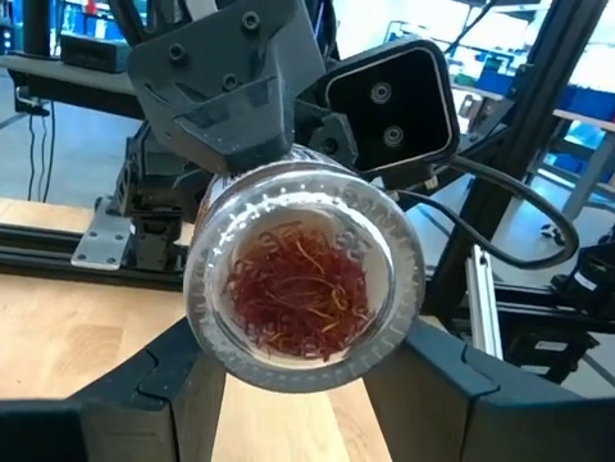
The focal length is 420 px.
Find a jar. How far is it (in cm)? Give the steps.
Location: (294, 205)
Endpoints: (242, 378), (354, 175)
Apparent size = √((354 − 242)² + (378 − 175)²) = 232 px
Actual size ≈ 4.0 cm
Depth = focal length × actual size / apparent size = 420 × 4.0 / 232 = 7.2 cm
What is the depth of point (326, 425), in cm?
33.7
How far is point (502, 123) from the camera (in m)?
0.42
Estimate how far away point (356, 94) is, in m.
0.17
